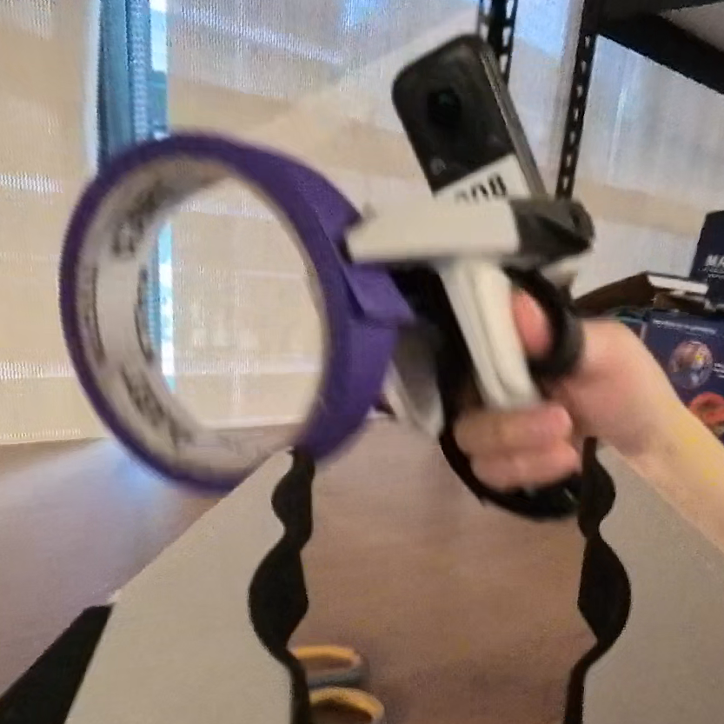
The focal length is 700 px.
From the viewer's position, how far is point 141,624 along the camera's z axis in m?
0.088

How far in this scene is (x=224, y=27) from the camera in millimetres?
824

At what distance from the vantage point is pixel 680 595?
8.3cm

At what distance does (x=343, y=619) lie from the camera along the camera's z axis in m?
0.431

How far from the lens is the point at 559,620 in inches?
17.33
